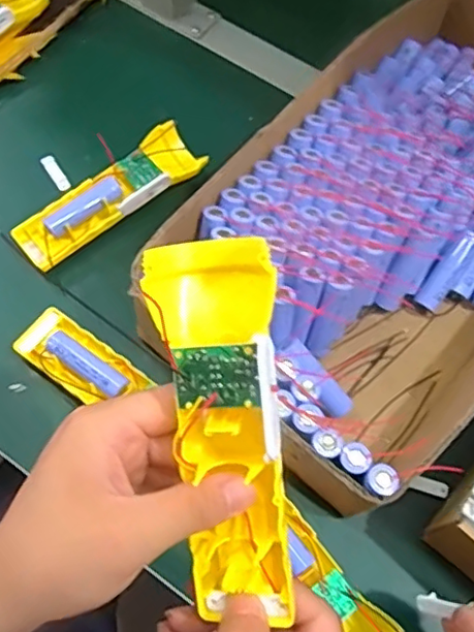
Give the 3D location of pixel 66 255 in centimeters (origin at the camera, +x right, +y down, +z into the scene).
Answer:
(-13.5, -4.8, 48.5)

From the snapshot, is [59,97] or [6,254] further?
[59,97]

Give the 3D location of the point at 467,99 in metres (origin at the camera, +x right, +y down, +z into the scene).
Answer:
(0.189, -0.177, 0.518)

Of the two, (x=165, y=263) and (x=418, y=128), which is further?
(x=418, y=128)

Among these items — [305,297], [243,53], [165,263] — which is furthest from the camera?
[243,53]

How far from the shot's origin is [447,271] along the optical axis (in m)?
0.471

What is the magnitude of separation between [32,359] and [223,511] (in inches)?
9.60

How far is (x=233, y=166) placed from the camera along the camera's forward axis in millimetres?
448

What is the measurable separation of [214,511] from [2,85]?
469 mm

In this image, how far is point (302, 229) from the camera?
434mm

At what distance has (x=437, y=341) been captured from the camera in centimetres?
47.7

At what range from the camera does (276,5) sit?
3.150 ft

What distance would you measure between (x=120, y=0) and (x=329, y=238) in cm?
36.6

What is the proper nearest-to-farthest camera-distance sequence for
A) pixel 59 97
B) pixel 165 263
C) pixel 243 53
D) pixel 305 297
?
pixel 165 263 → pixel 305 297 → pixel 59 97 → pixel 243 53

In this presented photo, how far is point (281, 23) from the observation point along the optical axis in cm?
98.7

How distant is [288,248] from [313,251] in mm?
17

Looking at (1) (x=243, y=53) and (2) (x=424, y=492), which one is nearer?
(2) (x=424, y=492)

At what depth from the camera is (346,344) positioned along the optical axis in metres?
0.465

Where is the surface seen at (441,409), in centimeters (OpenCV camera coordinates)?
(14.7, 6.8, 44.7)

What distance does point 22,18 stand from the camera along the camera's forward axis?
0.563 metres

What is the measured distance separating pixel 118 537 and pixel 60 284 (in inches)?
11.38

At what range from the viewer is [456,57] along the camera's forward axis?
0.570 meters

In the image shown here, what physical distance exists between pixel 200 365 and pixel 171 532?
0.068 metres
